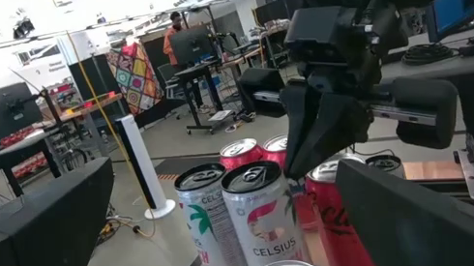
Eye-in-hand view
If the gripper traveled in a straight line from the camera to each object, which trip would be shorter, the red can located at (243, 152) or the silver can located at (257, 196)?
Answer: the silver can
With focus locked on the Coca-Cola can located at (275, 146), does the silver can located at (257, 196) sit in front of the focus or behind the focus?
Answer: in front of the focus
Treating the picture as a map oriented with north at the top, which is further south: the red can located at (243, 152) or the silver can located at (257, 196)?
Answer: the silver can
